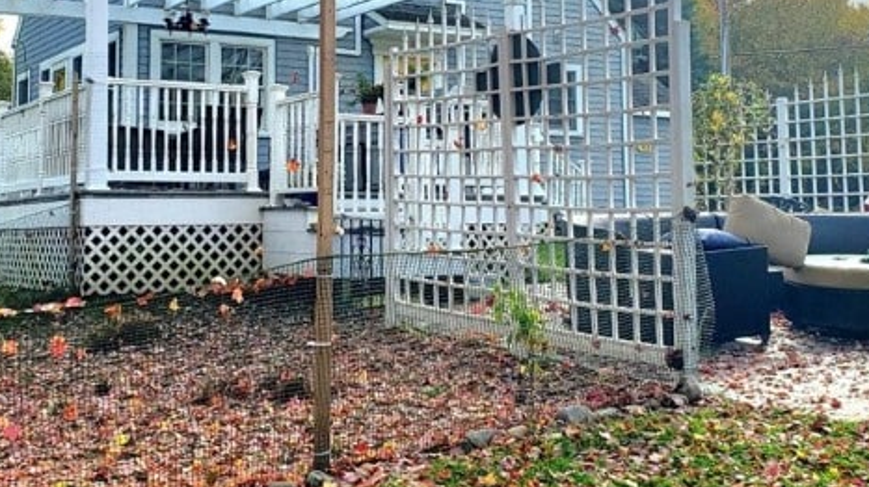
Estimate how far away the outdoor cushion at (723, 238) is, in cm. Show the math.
Opposite edges: (698, 242), (750, 242)
Physical size: about 37.1 cm
Size in the image = 750 - 698 = 52 px
Focal length: about 990 px
Distance from the camera = focal length * physical size / size in the image = 990 * 37.1 / 52 = 706.3 cm
